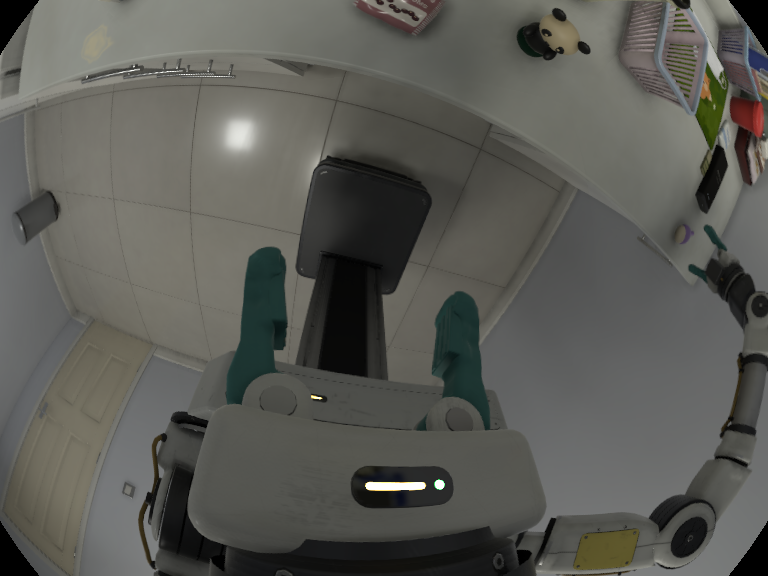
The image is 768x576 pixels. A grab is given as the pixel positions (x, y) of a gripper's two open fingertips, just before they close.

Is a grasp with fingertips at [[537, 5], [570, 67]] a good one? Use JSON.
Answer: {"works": true}

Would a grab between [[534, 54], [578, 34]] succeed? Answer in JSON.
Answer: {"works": true}

